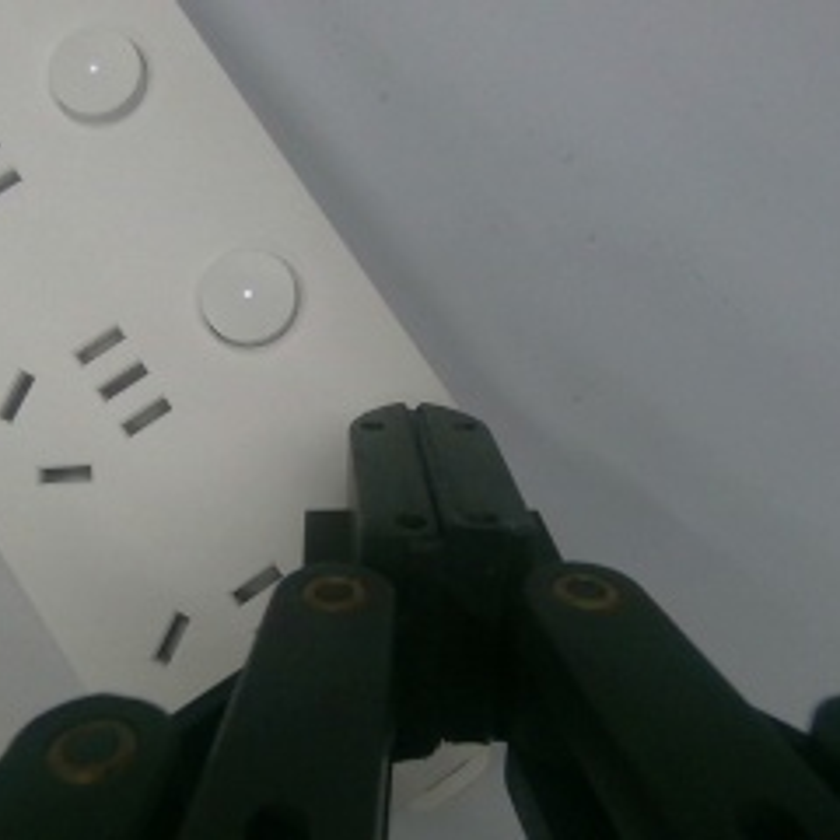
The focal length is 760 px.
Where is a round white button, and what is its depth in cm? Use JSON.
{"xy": [250, 285], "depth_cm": 11.0}
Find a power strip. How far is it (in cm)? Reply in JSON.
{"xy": [131, 327], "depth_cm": 11.1}
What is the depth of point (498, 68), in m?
0.149
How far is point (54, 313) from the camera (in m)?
0.111
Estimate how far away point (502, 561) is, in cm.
7.1
